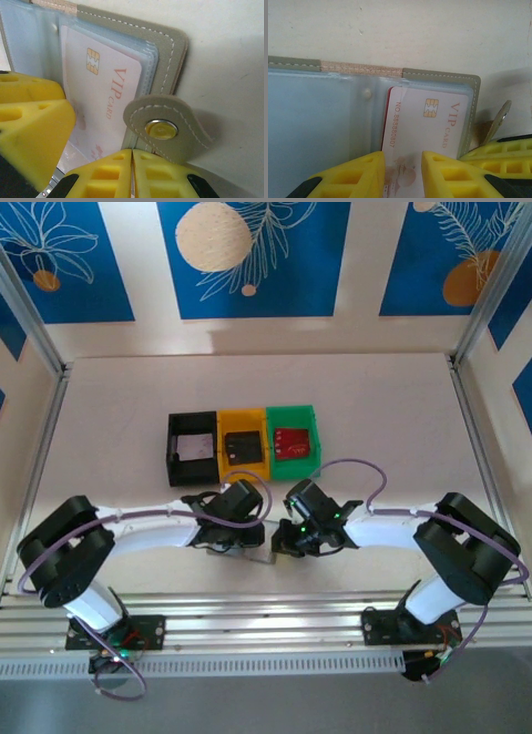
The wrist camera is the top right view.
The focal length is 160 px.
Forward gap along the gripper's axis between gripper tips and the grey card holder @ [441, 73]?
Answer:
0.033 m
left or right of the gripper, the grey card holder @ [441, 73]?
Answer:
right
What is the remaining forward travel for the fingers to reach the white VIP card @ [433, 119]?
Answer:
0.015 m
